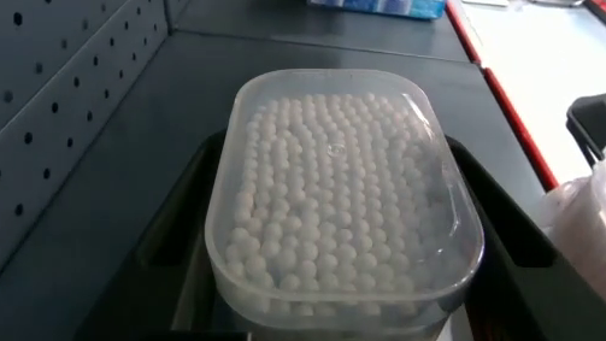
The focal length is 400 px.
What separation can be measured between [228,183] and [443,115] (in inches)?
9.04

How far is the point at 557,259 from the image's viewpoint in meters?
0.087

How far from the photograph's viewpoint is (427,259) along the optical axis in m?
0.093

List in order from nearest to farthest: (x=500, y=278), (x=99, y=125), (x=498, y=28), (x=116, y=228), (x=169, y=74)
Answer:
(x=500, y=278) → (x=116, y=228) → (x=99, y=125) → (x=169, y=74) → (x=498, y=28)

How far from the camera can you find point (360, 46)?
0.367 meters

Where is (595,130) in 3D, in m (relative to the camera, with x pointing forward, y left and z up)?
(0.450, -0.334, 0.045)

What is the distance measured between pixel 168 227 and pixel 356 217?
0.046 metres

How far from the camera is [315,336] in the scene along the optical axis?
0.090m

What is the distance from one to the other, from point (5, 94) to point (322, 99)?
0.454ft

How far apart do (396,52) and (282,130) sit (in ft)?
0.914

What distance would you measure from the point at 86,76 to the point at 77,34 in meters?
0.023

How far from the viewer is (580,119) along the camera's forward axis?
1.548ft

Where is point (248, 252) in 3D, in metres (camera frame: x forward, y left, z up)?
(0.093, 0.013, -0.019)

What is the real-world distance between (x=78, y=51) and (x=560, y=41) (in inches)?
105.05

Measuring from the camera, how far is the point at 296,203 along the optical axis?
0.103m

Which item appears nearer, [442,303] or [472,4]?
[442,303]

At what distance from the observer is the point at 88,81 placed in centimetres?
22.8

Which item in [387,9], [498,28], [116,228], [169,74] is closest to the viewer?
[116,228]

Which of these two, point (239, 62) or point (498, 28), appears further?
point (498, 28)

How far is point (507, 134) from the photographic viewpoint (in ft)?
0.939

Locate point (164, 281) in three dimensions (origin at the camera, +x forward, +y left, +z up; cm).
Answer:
(8.3, 2.9, -2.3)

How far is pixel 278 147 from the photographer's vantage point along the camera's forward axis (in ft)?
0.381
